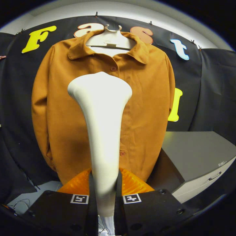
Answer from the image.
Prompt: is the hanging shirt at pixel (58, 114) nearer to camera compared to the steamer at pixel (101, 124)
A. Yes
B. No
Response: B

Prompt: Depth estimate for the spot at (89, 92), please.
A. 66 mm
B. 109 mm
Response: B

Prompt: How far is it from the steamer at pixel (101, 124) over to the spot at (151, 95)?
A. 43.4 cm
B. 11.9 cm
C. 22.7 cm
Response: C

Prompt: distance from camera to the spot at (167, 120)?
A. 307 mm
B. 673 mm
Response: A

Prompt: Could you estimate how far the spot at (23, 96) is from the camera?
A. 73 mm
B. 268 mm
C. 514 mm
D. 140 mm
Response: C

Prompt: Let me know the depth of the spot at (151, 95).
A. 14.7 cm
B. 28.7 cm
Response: B

